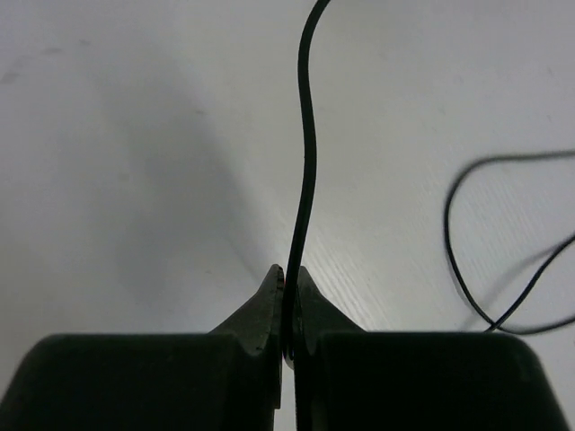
(1) What distance is the spot at (197, 116) from the camera at (millimetres)? Digits only.
Solution: 236
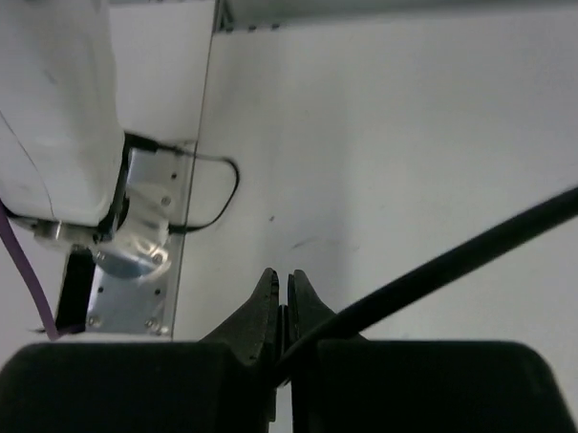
(2) What distance is the spot at (415, 13) from the camera at (millimetres)? Digits only.
Solution: 424
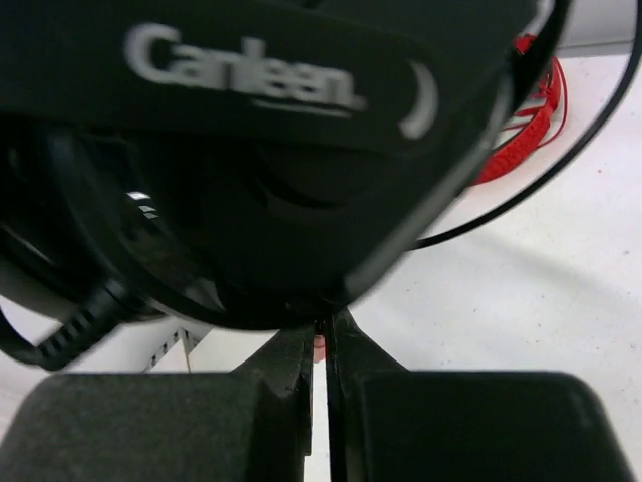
(3) What distance is the spot at (282, 365) from the camera at (millimetres)? Digits only.
Solution: 82
